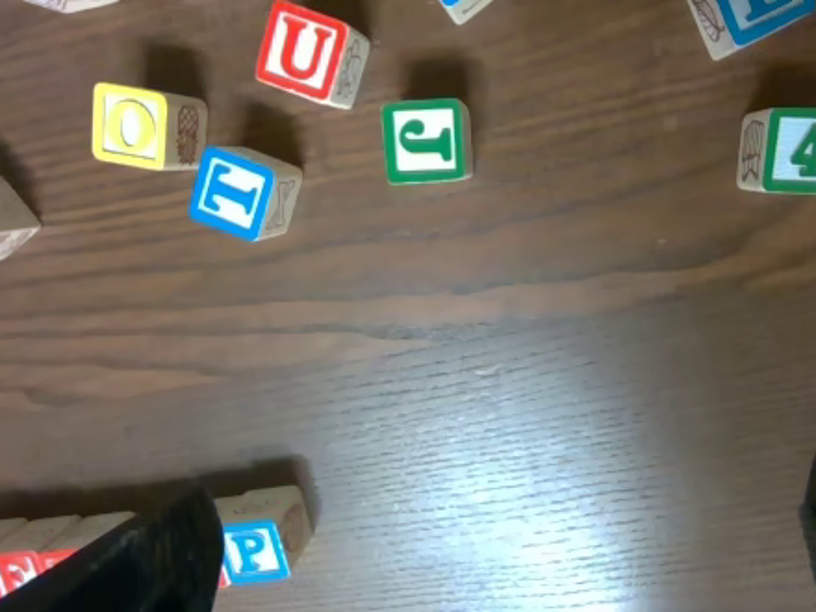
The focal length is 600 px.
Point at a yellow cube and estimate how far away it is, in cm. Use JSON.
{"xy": [151, 123], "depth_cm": 23.3}
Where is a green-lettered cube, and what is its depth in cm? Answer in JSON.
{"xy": [427, 125], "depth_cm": 22.5}
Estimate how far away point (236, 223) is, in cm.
23.9
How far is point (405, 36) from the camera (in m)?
0.248
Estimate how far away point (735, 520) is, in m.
0.283
